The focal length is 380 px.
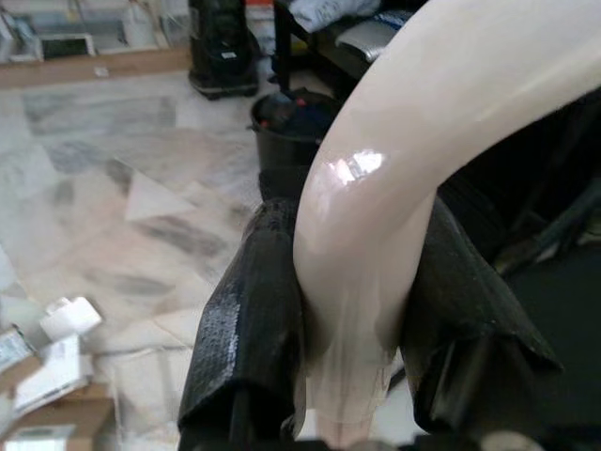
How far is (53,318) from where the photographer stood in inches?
34.28

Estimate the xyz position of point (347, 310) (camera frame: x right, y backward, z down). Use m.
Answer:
(0.008, -0.065, 0.016)

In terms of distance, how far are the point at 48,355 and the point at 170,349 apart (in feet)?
0.784

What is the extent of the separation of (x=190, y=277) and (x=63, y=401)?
0.369 metres

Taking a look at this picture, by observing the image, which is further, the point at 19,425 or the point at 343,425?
the point at 19,425

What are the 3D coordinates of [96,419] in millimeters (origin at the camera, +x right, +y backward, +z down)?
(-384, -707, 376)

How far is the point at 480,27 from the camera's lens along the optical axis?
0.072 metres

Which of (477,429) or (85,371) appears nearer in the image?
(477,429)

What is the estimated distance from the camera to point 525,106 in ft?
0.250

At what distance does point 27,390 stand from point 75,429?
0.499 feet

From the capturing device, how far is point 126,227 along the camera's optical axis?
1.110 meters

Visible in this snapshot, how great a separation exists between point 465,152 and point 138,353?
2.996ft

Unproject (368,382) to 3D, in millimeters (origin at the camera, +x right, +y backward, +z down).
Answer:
(15, -86, 37)

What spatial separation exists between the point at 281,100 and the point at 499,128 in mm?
1108

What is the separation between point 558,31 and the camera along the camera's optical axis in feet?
0.216

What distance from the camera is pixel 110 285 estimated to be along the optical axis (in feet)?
3.157

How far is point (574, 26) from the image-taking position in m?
0.065

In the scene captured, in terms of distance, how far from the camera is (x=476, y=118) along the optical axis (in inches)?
3.09

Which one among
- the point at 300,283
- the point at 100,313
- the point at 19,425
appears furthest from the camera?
the point at 100,313

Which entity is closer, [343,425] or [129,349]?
[343,425]

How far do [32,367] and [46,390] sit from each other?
6.0 centimetres

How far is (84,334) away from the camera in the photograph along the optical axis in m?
0.856

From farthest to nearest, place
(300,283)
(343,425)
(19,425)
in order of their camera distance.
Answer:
(19,425) > (343,425) > (300,283)
